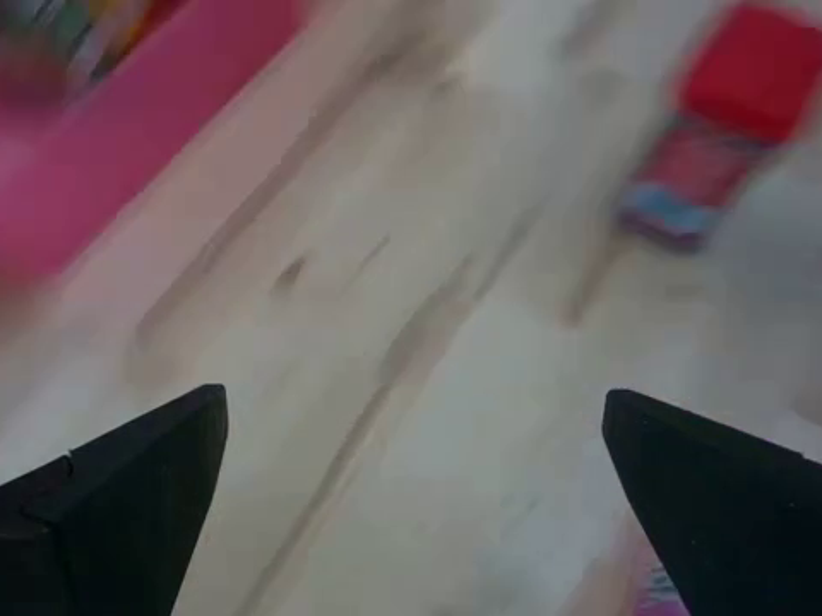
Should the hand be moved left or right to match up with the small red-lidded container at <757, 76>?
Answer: Right, I think.
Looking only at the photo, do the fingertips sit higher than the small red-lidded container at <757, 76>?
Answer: No.
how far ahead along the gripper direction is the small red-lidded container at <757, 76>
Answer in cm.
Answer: About 12.1 centimetres, forward only.
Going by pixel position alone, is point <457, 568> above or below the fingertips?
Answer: In the shot, point <457, 568> is below the fingertips.
